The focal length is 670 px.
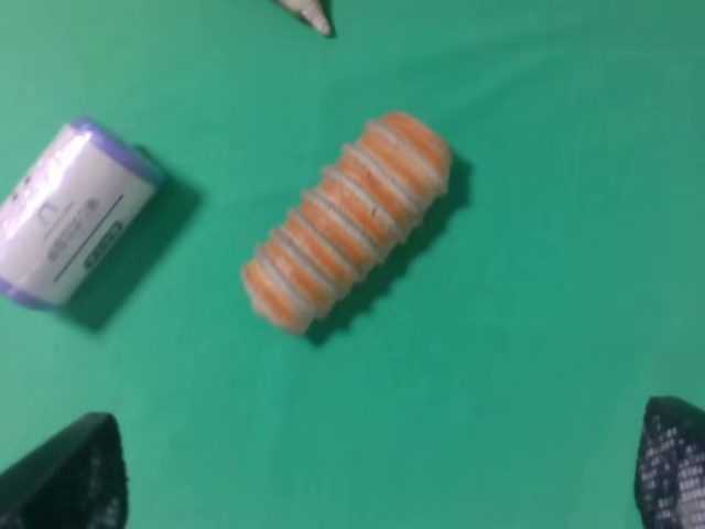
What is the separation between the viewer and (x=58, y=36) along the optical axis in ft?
1.635

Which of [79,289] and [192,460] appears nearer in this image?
[192,460]

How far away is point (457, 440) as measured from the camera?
37.3 centimetres

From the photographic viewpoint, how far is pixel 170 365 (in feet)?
1.378

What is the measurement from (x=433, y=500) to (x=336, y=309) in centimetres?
12.1

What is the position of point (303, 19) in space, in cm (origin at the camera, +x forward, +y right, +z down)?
(45.0, -3.4, -16.5)

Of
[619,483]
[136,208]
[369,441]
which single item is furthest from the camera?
[136,208]

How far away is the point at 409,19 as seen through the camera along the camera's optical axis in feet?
1.447

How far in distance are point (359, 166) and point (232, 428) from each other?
172 mm

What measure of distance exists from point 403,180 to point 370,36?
126 millimetres

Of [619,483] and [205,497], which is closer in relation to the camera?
[619,483]

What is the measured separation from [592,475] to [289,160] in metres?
0.258

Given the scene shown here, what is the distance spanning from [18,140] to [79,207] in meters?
0.131

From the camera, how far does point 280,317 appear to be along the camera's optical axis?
37.5cm

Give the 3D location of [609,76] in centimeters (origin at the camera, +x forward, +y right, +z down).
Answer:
(40.4, 15.3, -11.3)

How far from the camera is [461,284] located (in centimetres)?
39.4

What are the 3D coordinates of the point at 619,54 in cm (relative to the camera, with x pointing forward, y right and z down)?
(40.6, 15.9, -12.7)

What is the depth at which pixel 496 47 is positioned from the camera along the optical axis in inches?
16.69

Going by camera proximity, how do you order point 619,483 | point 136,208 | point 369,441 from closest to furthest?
point 619,483 < point 369,441 < point 136,208

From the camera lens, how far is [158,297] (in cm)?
43.3

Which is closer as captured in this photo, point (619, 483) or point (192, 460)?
point (619, 483)

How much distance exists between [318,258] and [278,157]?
3.99 inches

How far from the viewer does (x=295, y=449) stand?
391 mm
